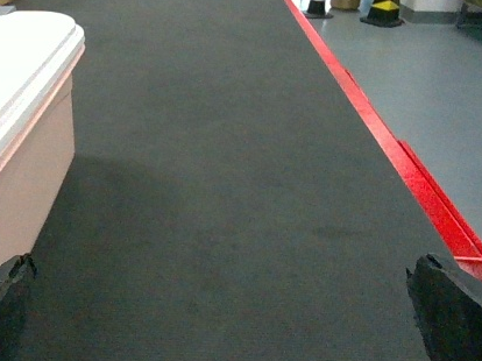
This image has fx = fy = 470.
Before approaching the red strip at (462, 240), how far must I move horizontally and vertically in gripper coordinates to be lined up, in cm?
26.0 cm right, then 21.5 cm down

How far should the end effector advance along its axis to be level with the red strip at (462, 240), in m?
0.272 m

